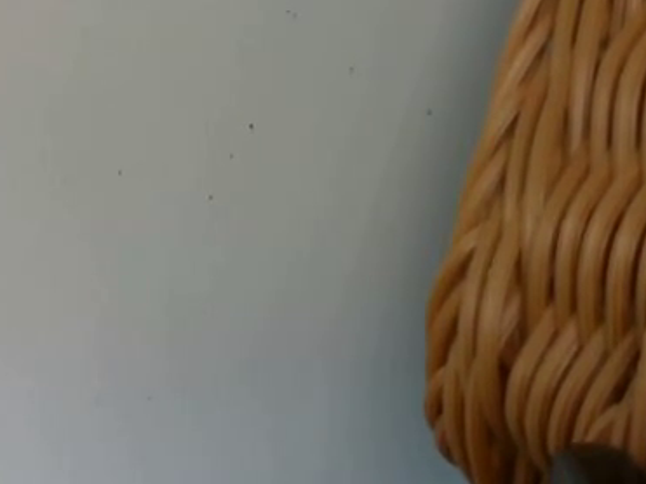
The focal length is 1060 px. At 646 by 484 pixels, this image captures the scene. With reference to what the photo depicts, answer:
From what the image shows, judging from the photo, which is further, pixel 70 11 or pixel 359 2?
pixel 359 2

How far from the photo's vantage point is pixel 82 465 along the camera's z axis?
210mm

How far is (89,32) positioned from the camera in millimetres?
200

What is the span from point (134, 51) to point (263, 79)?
0.033 metres

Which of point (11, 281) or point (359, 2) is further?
point (359, 2)

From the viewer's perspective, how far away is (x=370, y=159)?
25.2 cm

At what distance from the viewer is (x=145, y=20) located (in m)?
0.208

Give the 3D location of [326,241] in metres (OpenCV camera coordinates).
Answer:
(0.001, 0.000, 0.246)

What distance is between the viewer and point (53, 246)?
7.88 inches

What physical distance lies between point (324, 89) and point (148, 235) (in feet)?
0.182

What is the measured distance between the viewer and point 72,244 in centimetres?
20.3

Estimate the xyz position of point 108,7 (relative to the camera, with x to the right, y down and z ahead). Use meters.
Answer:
(-0.041, -0.045, 0.202)

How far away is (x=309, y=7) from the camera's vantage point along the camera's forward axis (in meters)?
0.236

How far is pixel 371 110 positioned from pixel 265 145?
32 mm

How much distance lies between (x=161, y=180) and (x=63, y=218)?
0.90 inches

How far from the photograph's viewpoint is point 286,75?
0.234m

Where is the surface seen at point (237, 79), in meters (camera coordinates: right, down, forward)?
(-0.018, -0.035, 0.225)

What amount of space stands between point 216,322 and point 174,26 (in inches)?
2.49

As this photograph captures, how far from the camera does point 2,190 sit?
192 mm
